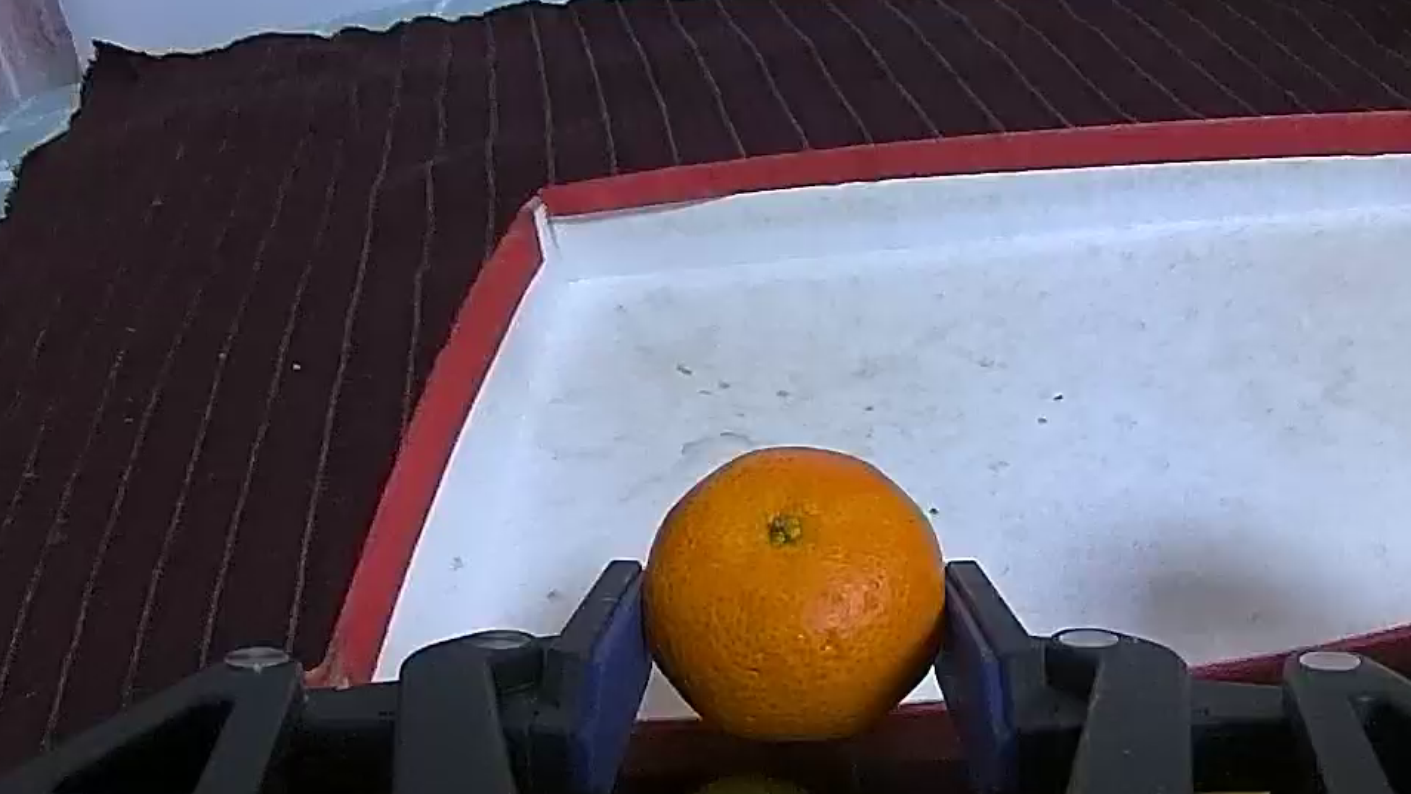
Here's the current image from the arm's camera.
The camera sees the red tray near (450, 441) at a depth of 262 millimetres.
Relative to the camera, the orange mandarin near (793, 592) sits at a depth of 127 millimetres.
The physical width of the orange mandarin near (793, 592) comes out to 37 millimetres.
